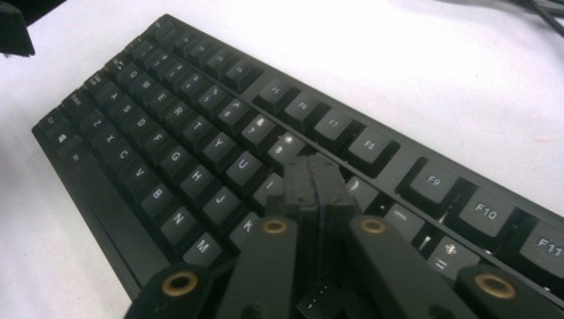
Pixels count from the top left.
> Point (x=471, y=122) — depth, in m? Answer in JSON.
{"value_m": 0.140}
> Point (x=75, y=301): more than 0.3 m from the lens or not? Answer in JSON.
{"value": false}
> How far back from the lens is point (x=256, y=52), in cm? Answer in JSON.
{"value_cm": 20.3}
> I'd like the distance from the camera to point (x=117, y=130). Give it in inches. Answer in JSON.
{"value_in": 6.8}
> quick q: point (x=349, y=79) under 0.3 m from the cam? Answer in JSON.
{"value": true}
